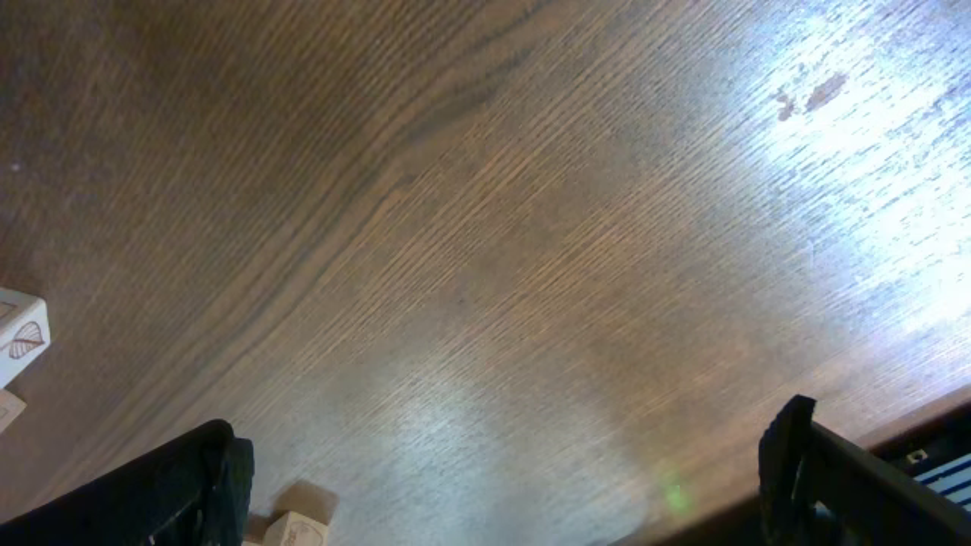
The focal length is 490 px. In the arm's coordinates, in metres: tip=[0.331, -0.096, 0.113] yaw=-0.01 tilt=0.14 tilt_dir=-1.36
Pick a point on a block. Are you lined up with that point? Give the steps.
Block: pixel (25, 331)
Spot straight below the gripper: (473, 195)
Error right in the picture ≈ -0.198 m
Error up in the picture ≈ -0.057 m
Picture right, in the arm's axes = (cos(yaw), sin(yaw)) = (cos(-0.01), sin(-0.01)) = (1.000, -0.010)
Picture up, in the arm's axes = (-sin(yaw), cos(yaw)) = (0.010, 1.000)
Move = error right × picture right + error up × picture up = -0.198 × (1.000, -0.010) + (-0.057) × (0.010, 1.000) = (-0.199, -0.055) m
New position = tip + move = (0.331, -0.096) + (-0.199, -0.055) = (0.132, -0.151) m
Length of the move = √((-0.199)² + (-0.055)²) = 0.206 m
Lined up (within 0.02 m)? 0.206 ≥ 0.02, so no
